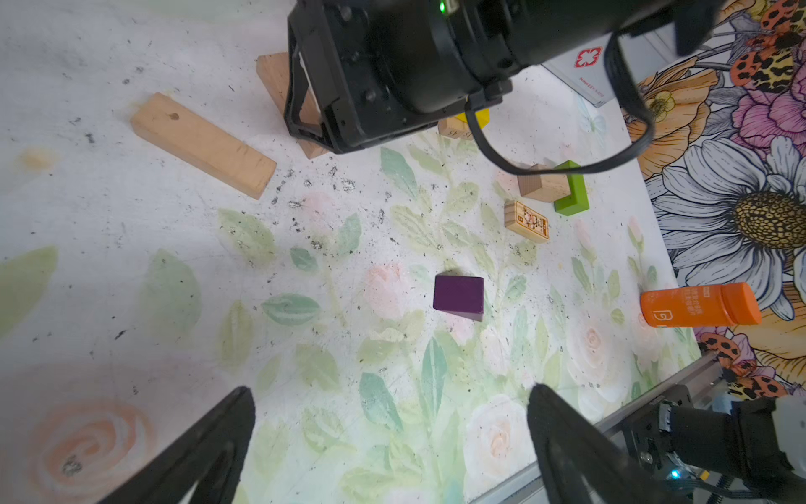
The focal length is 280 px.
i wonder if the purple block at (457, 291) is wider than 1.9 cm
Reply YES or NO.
YES.
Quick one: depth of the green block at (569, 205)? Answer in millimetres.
I'd say 370 mm.
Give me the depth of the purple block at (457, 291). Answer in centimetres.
The camera is 24.6 cm from the purple block at (457, 291).
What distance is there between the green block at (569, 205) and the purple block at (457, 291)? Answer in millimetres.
Close to 230 mm.
